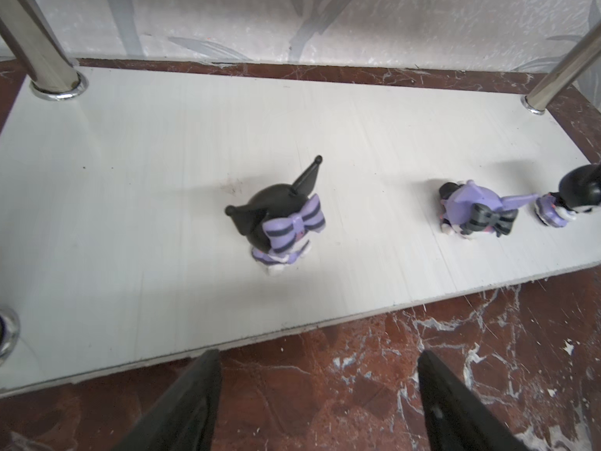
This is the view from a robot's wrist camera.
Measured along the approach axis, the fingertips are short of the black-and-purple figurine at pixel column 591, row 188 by 11 cm.
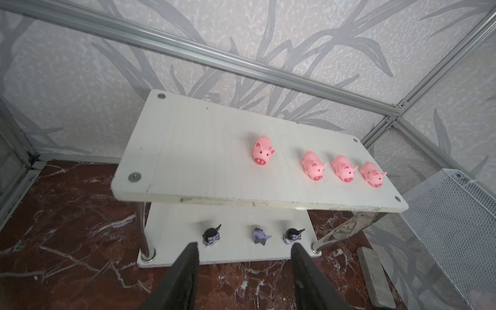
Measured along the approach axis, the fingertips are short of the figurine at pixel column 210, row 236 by 23 cm.
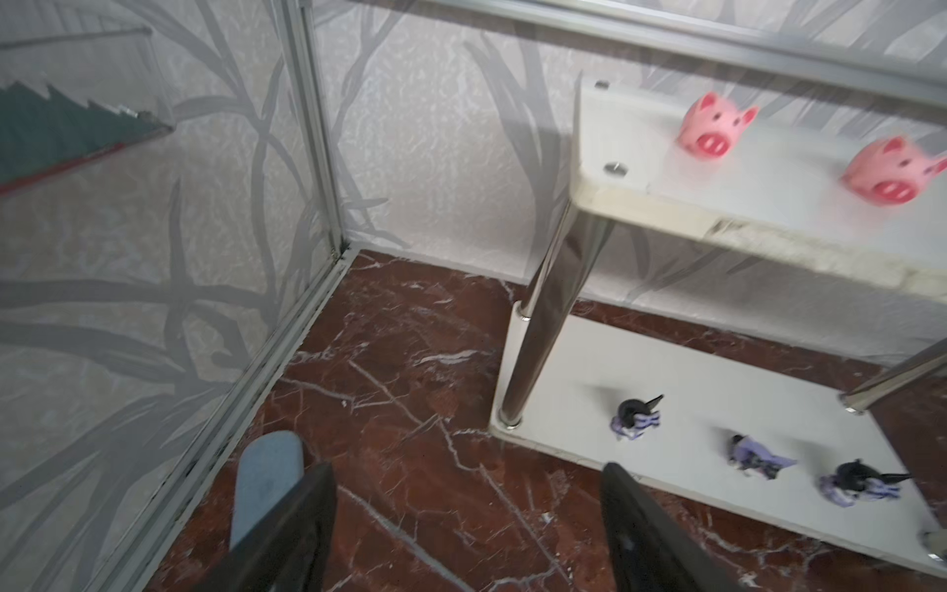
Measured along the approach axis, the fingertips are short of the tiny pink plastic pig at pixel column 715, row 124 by 16 cm.
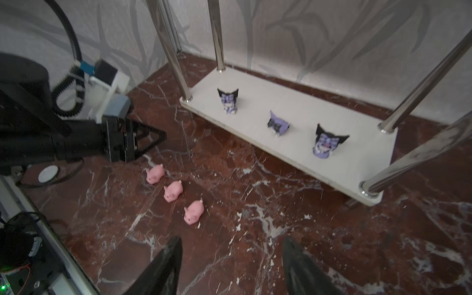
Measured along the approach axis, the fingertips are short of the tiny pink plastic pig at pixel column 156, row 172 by 28 cm.
